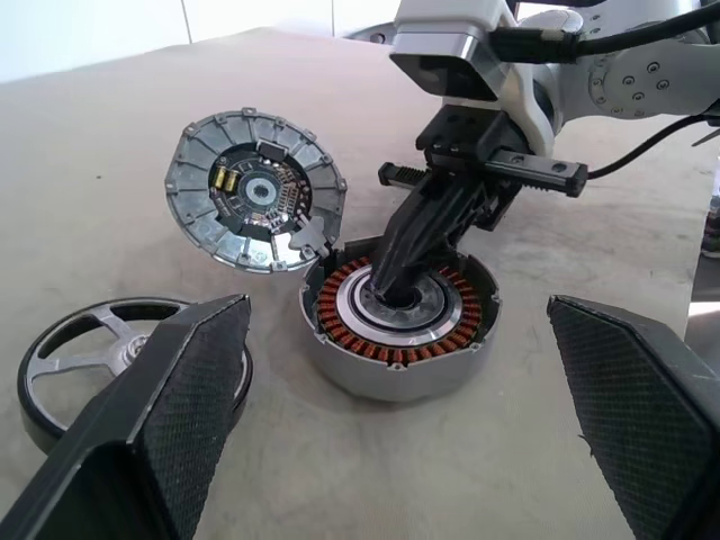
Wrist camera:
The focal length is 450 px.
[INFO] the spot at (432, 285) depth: 8in
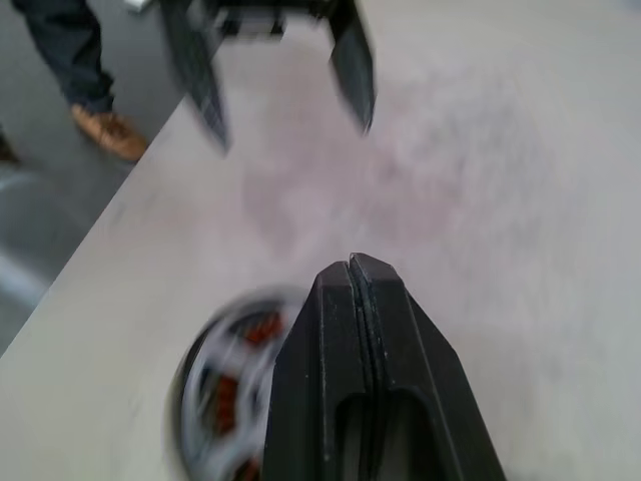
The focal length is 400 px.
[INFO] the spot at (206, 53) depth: 7in
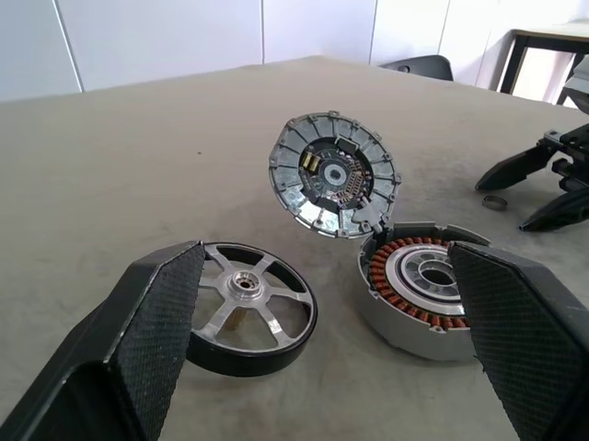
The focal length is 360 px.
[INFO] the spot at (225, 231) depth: 11in
